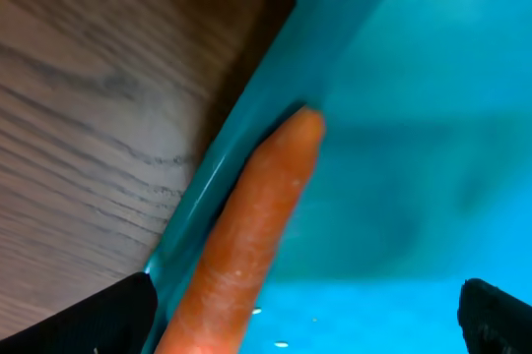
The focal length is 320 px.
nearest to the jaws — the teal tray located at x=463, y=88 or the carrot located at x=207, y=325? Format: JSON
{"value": "carrot"}
